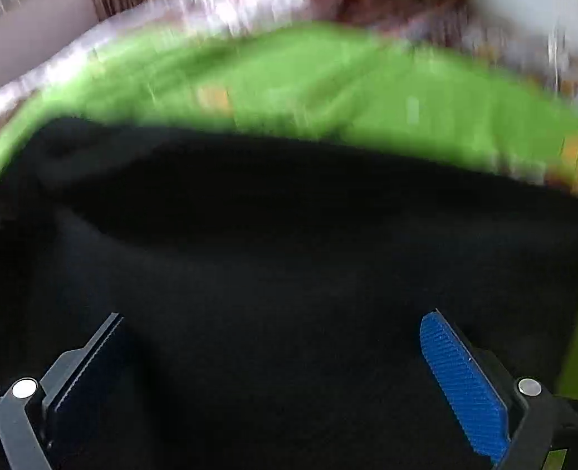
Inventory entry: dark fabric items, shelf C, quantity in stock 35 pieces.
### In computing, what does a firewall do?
It monitors network traffic and blocks connections that its rules do not allow.

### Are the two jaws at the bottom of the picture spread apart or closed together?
Spread apart

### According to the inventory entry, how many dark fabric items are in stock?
There are 35 pieces in stock.

### Estimate the real-world distance between the spot at pixel (131, 135) and the green cartoon cover near (332, 85). A rough figure will do.
0.23 metres

### Camera-to-green cartoon cover near (332, 85) range? A rough figure will do.
0.34 metres

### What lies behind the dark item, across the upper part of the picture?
It is a bright green cloth with a blurry multicoloured pattern.

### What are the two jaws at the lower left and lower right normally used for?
Grasping and holding objects

